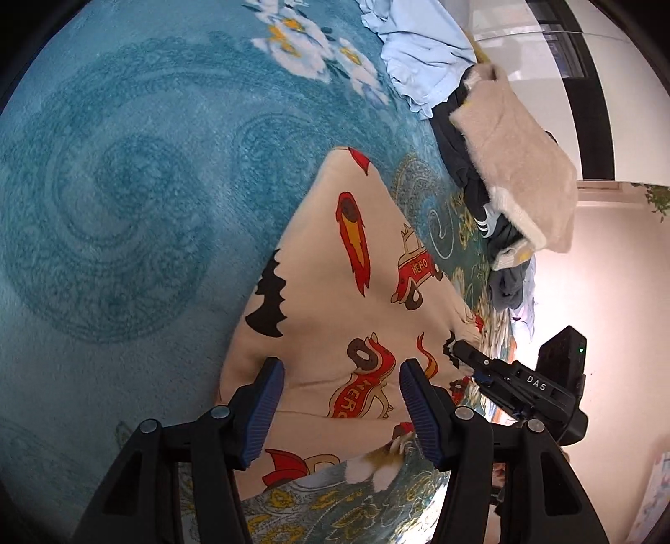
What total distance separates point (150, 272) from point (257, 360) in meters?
0.066

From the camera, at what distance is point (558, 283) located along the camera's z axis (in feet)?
3.117

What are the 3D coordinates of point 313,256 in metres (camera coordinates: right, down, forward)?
(-0.014, -0.020, 0.139)

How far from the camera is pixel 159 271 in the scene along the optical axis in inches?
3.67

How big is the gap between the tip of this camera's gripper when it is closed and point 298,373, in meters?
0.022

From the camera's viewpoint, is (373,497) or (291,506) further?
(373,497)

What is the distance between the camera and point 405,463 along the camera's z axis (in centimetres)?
24.3

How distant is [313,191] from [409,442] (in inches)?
10.55

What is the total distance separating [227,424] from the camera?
0.223ft

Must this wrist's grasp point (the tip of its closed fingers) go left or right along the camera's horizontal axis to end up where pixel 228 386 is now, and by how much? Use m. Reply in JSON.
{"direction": "left", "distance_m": 0.054}

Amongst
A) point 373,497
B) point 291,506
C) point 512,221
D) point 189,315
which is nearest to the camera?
point 189,315

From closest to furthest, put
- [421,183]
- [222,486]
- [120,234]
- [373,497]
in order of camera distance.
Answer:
1. [222,486]
2. [120,234]
3. [373,497]
4. [421,183]

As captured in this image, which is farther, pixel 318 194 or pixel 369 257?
pixel 369 257

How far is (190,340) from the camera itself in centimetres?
10.4

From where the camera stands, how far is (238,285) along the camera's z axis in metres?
0.123

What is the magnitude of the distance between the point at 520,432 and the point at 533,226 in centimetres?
41.6

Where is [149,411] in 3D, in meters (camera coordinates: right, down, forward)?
(-0.086, 0.053, 0.085)

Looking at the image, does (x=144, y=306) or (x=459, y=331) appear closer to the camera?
(x=144, y=306)

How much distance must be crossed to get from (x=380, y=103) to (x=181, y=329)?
26.7 cm

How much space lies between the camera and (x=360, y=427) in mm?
157

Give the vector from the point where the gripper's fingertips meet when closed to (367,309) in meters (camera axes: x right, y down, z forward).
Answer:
(0.019, -0.025, 0.036)

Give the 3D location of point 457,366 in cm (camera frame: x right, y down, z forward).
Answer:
(13.0, 7.9, 25.0)

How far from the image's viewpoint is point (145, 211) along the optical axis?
0.086 metres

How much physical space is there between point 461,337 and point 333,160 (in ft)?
0.679

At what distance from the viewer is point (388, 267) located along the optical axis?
0.177m

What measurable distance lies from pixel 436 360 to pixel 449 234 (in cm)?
17.7

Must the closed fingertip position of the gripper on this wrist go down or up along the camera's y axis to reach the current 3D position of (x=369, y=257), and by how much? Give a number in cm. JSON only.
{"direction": "up", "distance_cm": 5.8}
